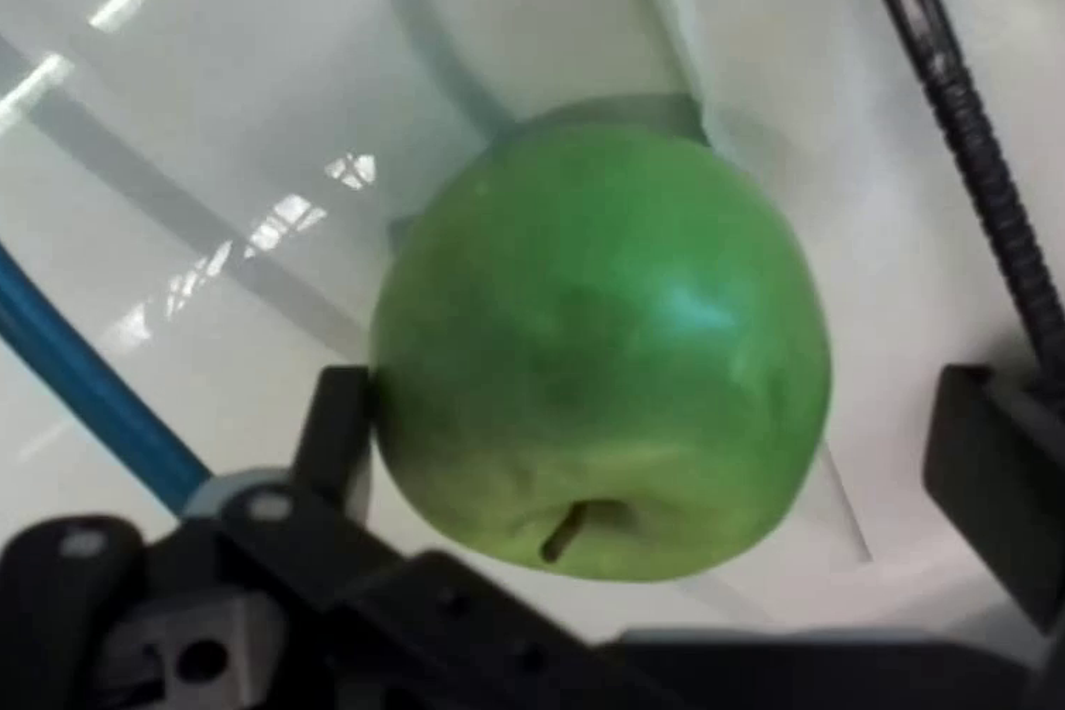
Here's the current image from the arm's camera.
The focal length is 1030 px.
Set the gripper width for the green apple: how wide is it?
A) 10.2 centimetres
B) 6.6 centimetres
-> B) 6.6 centimetres
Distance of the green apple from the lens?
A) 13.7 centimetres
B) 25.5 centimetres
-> A) 13.7 centimetres
